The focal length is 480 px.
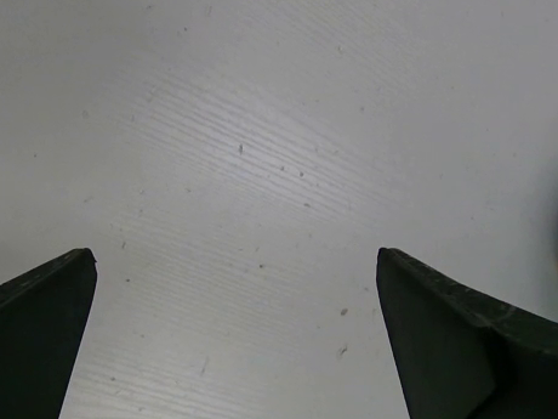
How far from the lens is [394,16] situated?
32.4cm

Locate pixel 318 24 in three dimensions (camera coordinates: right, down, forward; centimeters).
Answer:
(2.5, -11.6, 30.0)

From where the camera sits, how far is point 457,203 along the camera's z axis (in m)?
0.36

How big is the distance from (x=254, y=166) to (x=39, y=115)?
12.2 cm

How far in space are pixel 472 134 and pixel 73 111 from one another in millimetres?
278

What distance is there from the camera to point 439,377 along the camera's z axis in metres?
0.10

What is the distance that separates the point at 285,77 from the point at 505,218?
214mm

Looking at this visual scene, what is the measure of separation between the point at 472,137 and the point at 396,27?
0.10 meters

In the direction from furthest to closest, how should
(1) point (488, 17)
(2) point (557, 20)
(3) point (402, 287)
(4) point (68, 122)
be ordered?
1. (2) point (557, 20)
2. (1) point (488, 17)
3. (4) point (68, 122)
4. (3) point (402, 287)

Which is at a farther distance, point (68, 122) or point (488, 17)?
point (488, 17)

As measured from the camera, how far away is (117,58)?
25.1 cm

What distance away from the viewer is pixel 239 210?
28.7 centimetres

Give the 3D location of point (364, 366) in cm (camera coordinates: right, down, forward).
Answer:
(5.9, 11.0, 33.6)

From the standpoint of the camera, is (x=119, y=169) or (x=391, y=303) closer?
(x=391, y=303)

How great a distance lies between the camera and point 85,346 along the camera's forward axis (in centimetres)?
25.5

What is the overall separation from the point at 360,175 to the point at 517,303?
0.610ft

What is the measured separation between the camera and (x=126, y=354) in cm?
26.5

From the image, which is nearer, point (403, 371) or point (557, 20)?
point (403, 371)

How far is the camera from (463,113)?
1.168 feet

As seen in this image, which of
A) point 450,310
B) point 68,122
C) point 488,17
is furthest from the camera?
point 488,17

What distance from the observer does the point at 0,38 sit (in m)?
0.23

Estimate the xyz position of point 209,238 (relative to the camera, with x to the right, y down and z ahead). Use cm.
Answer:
(-4.2, 1.7, 28.1)

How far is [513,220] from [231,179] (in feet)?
0.79
